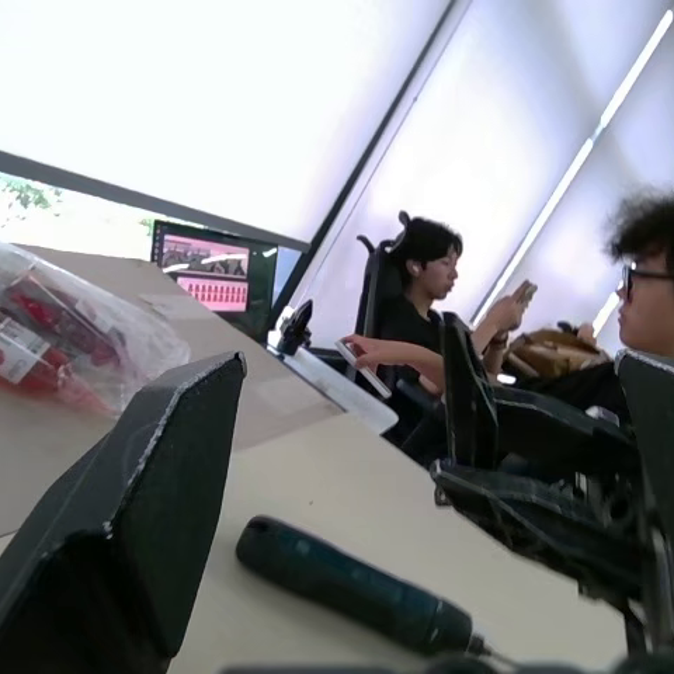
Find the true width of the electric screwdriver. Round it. Maybe 4 cm.
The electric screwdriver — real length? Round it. 20 cm end to end.
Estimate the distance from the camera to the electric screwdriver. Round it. 37 cm.
